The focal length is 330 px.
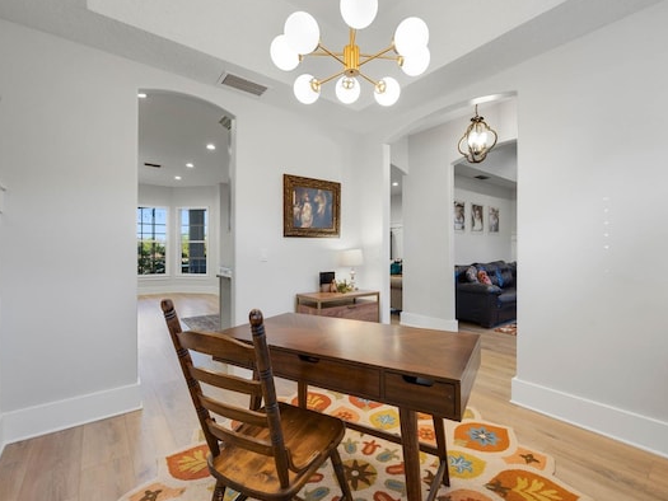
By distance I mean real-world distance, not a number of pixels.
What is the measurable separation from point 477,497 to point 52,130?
3.41 meters

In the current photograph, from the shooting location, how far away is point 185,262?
31.0ft

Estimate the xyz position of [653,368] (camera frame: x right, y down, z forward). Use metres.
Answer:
(1.98, 0.73, 1.96)

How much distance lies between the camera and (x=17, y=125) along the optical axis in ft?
7.47

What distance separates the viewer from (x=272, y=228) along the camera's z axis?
136 inches

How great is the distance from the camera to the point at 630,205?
2.05 meters

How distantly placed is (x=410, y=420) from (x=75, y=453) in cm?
210

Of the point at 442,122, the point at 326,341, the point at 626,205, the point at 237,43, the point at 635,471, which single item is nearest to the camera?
the point at 326,341

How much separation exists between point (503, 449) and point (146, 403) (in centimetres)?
260

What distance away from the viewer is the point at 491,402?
103 inches

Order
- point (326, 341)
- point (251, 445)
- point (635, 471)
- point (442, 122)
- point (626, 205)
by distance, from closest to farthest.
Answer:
point (251, 445)
point (326, 341)
point (635, 471)
point (626, 205)
point (442, 122)

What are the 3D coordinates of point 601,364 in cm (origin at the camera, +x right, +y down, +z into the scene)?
(184, 78, 219)

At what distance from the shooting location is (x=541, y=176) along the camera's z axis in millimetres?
2504

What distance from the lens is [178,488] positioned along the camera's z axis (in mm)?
1688

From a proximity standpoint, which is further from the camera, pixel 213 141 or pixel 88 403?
pixel 213 141

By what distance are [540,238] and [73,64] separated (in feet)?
12.0

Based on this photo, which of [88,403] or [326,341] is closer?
[326,341]

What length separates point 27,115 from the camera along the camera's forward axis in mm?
2304

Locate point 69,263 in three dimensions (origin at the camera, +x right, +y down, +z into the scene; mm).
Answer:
(-1849, 96, 2421)

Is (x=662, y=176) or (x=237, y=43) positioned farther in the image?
(x=237, y=43)

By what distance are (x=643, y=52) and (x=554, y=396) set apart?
2.37 m

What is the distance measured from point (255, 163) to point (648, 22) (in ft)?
10.1

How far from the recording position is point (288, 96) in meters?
3.19
